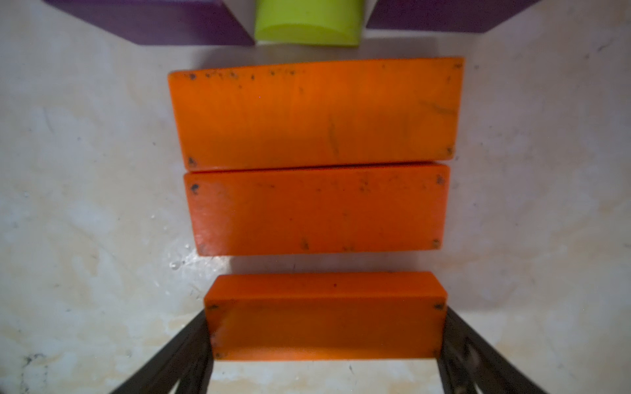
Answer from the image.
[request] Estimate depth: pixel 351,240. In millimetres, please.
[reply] 79 millimetres
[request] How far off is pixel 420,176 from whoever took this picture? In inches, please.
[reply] 2.9 inches
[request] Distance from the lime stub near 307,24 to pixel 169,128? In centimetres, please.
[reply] 6.2 centimetres
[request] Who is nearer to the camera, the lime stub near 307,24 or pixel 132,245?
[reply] The lime stub near 307,24
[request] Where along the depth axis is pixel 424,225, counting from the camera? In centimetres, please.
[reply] 7.8 centimetres
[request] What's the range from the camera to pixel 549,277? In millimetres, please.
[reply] 101 millimetres
